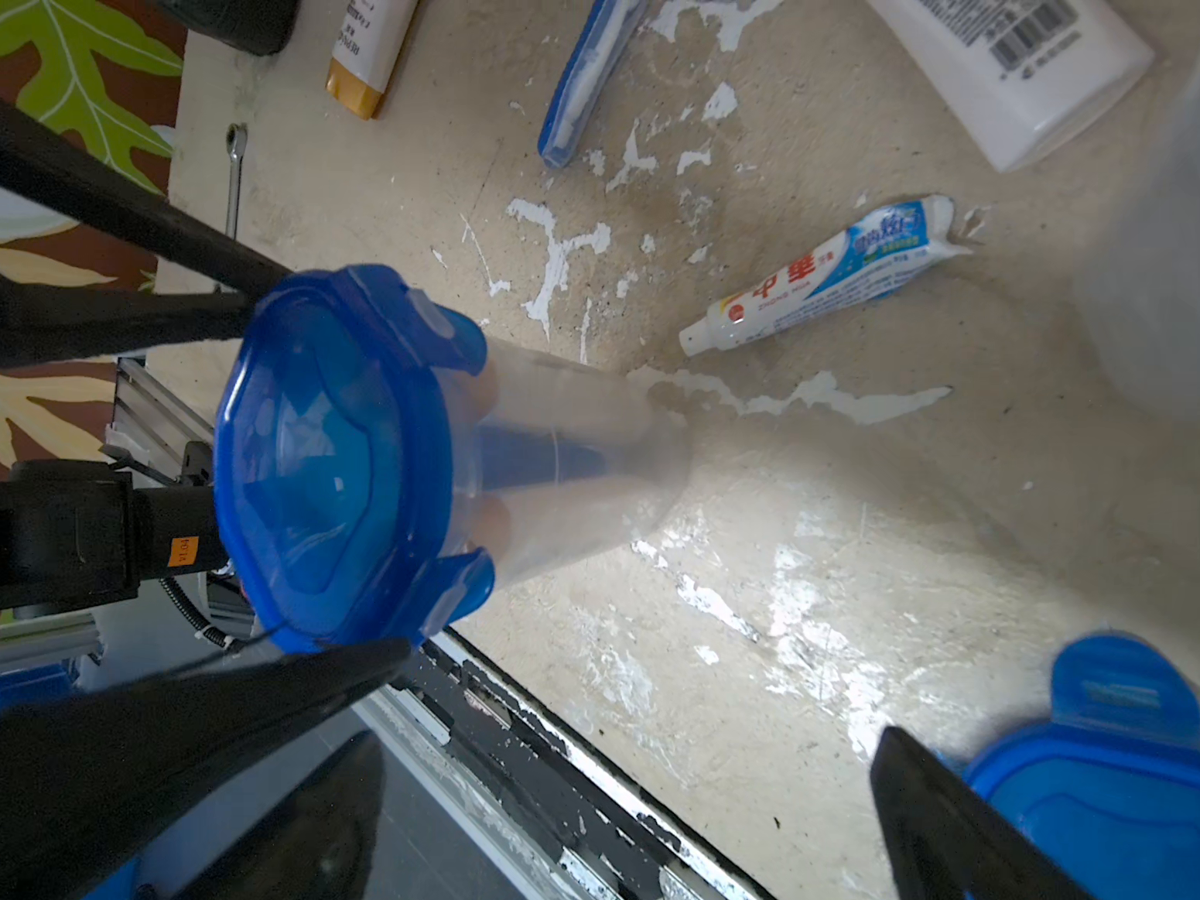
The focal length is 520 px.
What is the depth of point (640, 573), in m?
0.245
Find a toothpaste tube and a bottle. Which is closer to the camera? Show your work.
Toothpaste tube: at (856, 268), depth ≈ 18.4 cm
Bottle: at (361, 98), depth ≈ 32.2 cm
Comparison: 18.4 < 32.2
Answer: toothpaste tube
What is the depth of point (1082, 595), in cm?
16.4
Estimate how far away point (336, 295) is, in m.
0.112
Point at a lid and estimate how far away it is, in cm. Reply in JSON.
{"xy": [330, 427], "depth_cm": 11.4}
